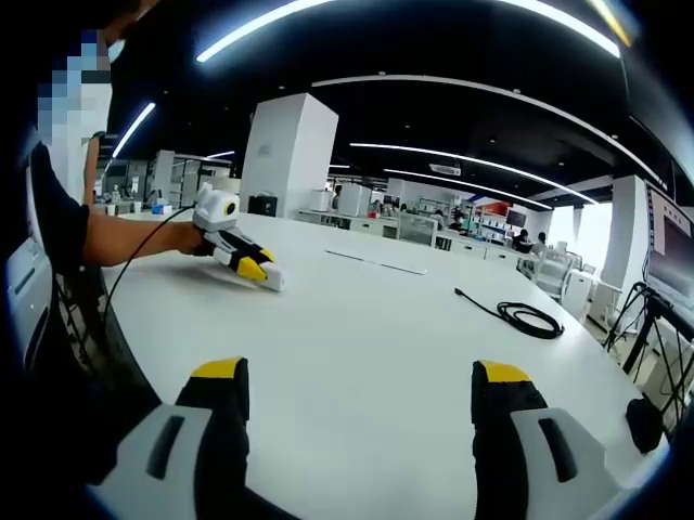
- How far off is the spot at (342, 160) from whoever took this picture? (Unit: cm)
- Close to 589.9 cm.
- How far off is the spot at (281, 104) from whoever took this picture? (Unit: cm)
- Close to 282.9 cm.
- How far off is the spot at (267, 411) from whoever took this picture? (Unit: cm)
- Close to 13.4 cm.
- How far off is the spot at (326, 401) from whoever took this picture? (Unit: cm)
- Close to 15.8 cm.
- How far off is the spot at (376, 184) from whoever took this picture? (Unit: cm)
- Close to 543.8 cm.
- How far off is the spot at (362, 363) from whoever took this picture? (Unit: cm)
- Close to 21.5 cm.
